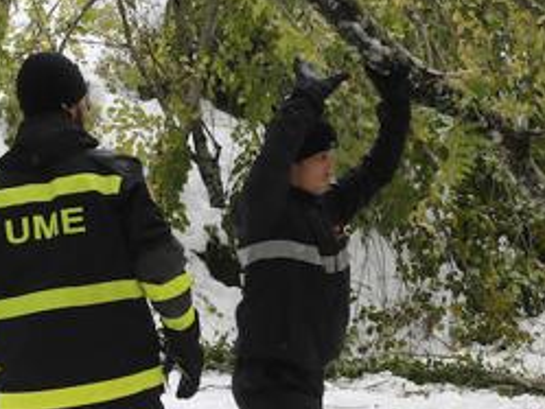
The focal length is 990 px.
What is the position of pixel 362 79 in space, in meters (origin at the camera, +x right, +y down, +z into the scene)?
(0.56, -0.77, 6.09)

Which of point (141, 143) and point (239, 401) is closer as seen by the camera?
point (239, 401)

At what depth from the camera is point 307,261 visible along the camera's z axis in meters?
3.43

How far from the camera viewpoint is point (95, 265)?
2938mm

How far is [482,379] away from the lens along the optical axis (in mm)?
7699

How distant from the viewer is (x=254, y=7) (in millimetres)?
5912

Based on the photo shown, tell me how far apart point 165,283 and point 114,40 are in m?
5.76

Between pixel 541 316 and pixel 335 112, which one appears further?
pixel 541 316

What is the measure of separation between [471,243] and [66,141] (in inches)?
280

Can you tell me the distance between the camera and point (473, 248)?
31.7ft

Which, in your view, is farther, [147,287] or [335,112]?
[335,112]

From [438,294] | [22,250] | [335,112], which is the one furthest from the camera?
[438,294]

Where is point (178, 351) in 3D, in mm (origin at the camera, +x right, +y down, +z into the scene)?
(-297, 466, 3169)

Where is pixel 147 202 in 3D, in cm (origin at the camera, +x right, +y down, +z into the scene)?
(-37, -1, 301)

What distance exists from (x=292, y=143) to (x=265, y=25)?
360 cm

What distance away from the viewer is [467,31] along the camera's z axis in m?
6.23

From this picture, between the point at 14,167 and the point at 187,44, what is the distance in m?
6.06

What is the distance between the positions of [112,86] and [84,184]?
790 centimetres

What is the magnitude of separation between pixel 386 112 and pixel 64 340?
4.96 ft

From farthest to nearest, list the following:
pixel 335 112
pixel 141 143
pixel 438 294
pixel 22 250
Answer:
1. pixel 438 294
2. pixel 141 143
3. pixel 335 112
4. pixel 22 250

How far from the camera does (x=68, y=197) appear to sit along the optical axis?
2943 mm

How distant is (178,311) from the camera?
308 cm

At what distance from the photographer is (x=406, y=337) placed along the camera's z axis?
9741mm
